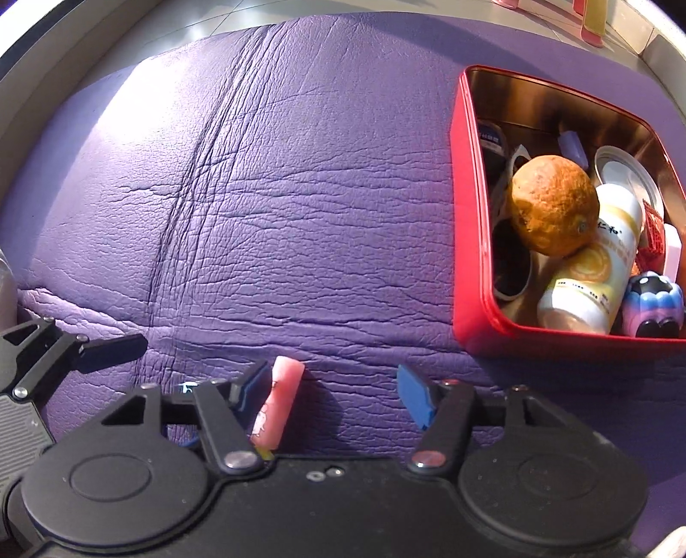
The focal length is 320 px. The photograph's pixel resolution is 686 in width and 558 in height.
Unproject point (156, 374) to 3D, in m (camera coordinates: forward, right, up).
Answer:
(0.198, -0.130, -0.059)

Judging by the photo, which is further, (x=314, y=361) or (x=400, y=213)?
(x=400, y=213)

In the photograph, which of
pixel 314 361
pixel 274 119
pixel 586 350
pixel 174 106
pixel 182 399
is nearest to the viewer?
pixel 182 399

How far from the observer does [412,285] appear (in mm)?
190

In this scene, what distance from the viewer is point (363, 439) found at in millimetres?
166

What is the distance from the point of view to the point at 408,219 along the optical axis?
0.20 metres

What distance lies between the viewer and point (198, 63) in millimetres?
326

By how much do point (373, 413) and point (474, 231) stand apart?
111 mm

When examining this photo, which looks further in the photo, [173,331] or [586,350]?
[173,331]

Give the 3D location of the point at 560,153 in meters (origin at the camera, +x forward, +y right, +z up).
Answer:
(0.197, 0.185, 0.115)

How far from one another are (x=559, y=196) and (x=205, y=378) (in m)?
0.23

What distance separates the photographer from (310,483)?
1.99 inches

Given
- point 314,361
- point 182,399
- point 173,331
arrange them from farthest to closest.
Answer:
point 173,331, point 314,361, point 182,399

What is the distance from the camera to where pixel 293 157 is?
23.5 centimetres

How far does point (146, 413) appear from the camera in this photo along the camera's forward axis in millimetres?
67

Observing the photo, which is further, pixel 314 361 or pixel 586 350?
pixel 314 361

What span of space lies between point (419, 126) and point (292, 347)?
19.6 cm

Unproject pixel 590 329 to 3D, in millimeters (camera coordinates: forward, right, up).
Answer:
(117, 122, -17)

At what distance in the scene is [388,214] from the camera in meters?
0.21

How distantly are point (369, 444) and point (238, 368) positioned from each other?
3.66 inches

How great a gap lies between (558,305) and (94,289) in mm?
347

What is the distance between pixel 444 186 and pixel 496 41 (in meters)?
0.27

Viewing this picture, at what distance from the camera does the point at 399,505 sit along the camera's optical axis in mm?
45
